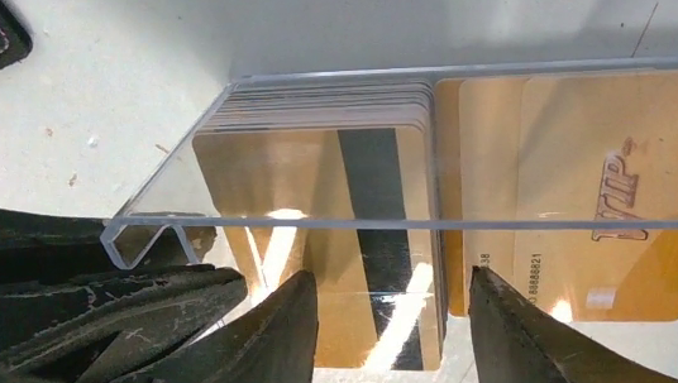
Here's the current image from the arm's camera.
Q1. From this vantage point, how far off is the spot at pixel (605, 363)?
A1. Depth: 3.1 inches.

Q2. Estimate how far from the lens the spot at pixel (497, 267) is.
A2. Around 6.4 inches.

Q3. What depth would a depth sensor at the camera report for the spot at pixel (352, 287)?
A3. I'd estimate 5.8 inches.

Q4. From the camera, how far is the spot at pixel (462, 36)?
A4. Around 5.2 inches.

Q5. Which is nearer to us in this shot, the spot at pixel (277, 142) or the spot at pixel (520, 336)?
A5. Going with the spot at pixel (520, 336).

